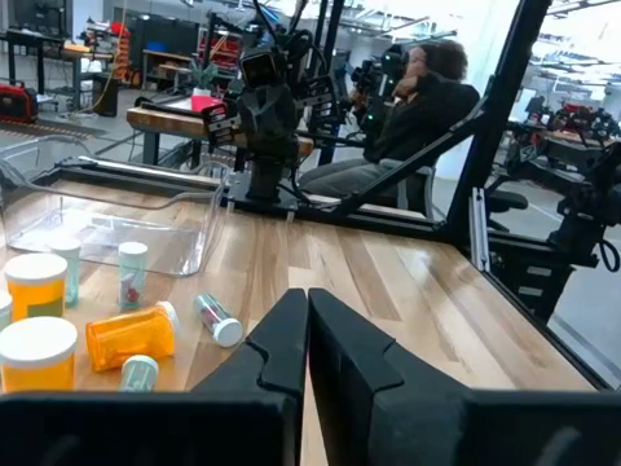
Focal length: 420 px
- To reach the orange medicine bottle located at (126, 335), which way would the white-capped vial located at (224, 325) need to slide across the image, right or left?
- Left.
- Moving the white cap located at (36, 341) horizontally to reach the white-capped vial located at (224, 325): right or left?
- Right.
